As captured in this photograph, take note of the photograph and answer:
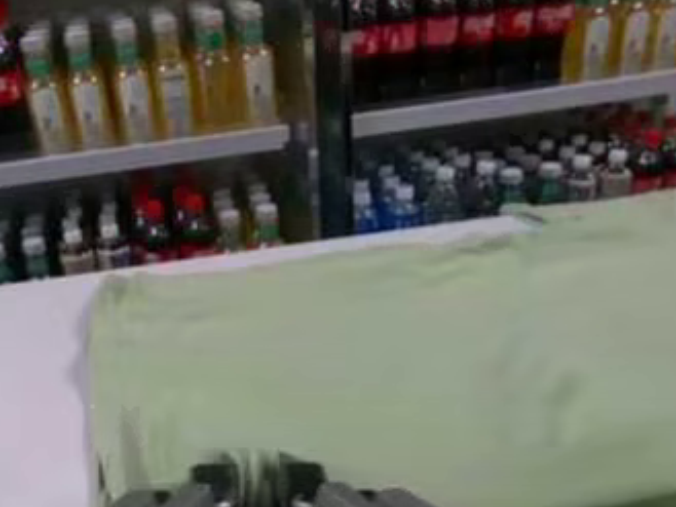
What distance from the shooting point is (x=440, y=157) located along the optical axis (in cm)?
148.7

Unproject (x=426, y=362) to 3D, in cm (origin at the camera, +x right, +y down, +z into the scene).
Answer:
(4.6, 5.9, 37.4)

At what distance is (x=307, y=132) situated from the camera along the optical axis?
1147 mm

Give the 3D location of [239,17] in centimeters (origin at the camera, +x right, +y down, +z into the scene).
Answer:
(-16.9, -39.6, 115.4)

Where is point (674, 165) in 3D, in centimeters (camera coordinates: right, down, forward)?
(64.9, -16.8, 146.6)

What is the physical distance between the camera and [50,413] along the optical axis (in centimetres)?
33.4

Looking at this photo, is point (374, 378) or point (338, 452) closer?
point (338, 452)

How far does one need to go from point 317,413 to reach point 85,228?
3.261 ft

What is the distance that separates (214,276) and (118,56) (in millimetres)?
773

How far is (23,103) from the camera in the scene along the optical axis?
1076 mm

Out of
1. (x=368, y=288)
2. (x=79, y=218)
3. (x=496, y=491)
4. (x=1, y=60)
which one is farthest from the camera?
(x=79, y=218)

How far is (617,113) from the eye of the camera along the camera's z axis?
1.588 metres

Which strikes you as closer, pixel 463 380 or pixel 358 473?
pixel 358 473

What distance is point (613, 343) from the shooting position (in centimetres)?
39.1

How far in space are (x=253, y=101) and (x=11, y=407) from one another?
3.013ft

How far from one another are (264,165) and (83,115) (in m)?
0.402

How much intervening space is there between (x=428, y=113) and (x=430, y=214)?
20.1 cm

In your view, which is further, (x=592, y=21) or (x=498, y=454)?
(x=592, y=21)

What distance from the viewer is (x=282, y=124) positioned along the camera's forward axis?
3.955ft

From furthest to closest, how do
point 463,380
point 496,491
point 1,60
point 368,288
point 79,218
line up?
1. point 79,218
2. point 1,60
3. point 368,288
4. point 463,380
5. point 496,491

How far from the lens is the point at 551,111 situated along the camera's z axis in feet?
5.309

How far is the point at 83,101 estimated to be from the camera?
109.7 centimetres

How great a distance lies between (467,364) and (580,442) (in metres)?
0.076
